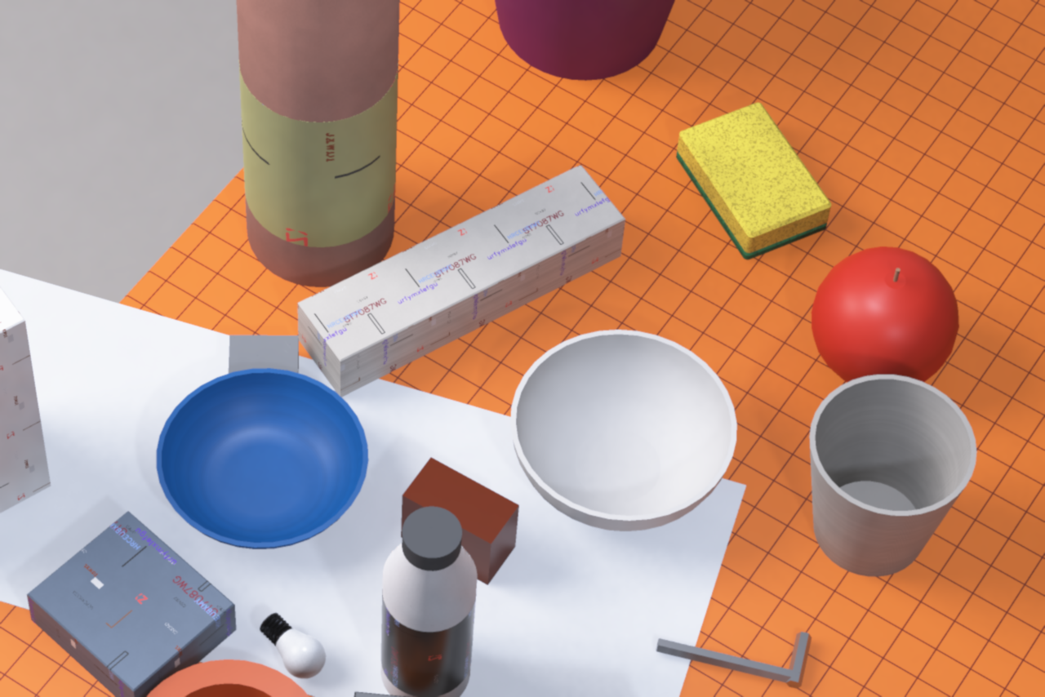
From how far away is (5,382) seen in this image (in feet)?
5.114

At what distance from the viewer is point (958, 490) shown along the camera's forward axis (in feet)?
5.208

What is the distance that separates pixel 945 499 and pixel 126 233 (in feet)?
3.906

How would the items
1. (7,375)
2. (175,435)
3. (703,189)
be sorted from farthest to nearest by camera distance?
(703,189) > (175,435) > (7,375)

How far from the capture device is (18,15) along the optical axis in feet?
9.008

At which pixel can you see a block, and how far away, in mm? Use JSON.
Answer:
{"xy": [473, 512], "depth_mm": 1615}

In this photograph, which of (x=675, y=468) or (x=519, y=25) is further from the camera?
(x=519, y=25)

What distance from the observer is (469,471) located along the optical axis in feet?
5.518

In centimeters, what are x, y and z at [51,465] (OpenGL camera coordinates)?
(-26.4, -6.6, -167.0)

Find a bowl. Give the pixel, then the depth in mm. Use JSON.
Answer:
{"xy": [262, 458], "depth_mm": 1675}

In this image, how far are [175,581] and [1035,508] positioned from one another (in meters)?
0.487

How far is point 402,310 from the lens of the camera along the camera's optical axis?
1695mm

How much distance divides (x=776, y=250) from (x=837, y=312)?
0.112 metres

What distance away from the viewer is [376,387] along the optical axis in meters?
1.711

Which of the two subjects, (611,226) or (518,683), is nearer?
(518,683)

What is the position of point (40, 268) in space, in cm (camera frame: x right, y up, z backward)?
(-41.9, 6.9, -258.5)

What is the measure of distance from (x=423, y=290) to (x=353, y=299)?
4.1cm

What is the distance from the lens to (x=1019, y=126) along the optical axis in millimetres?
1844

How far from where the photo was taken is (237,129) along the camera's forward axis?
8.802 ft
